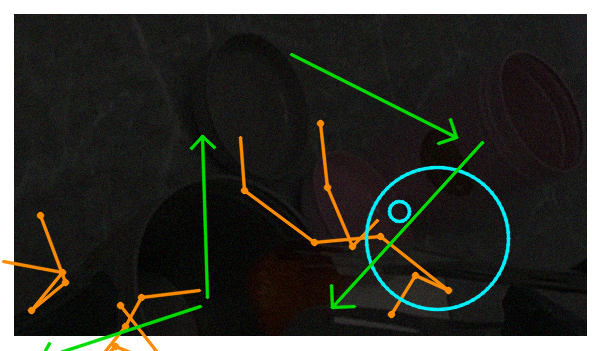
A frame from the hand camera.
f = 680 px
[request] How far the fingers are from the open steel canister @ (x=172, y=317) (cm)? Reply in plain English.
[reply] About 31.6 cm from the open steel canister @ (x=172, y=317).
